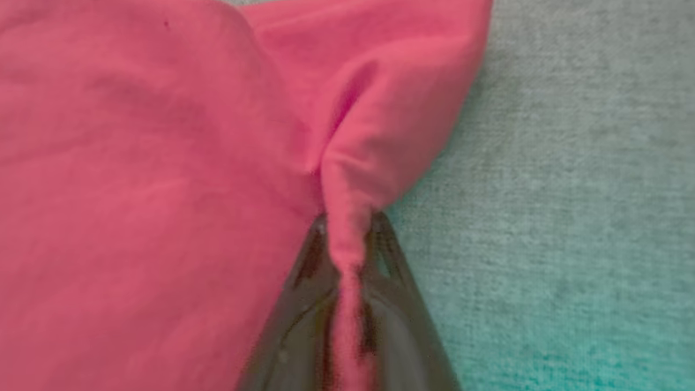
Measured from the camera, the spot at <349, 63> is 4 in away.
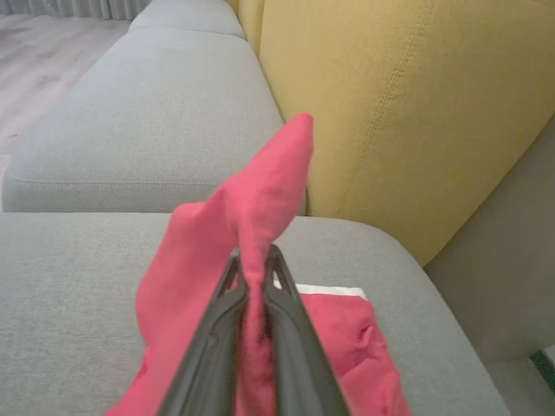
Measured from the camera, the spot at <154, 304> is 7 in away.
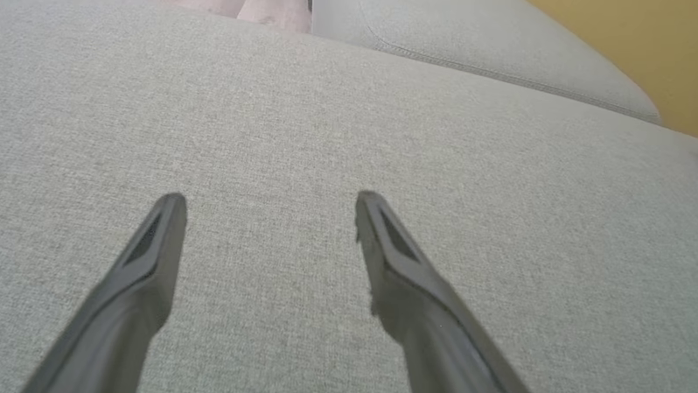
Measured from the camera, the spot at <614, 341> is 10 in away.
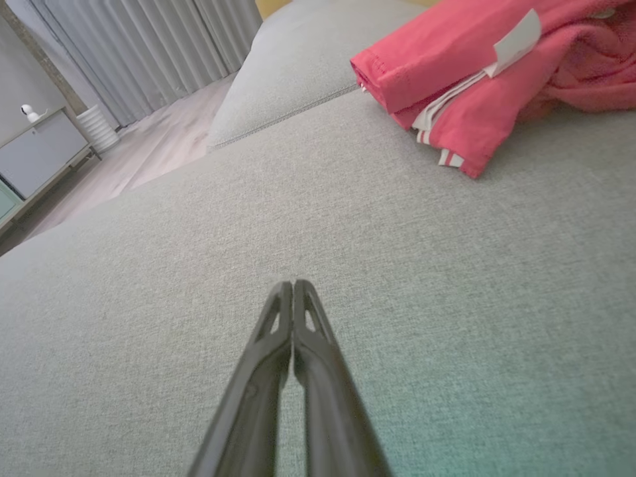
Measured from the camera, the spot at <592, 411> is 5 in away.
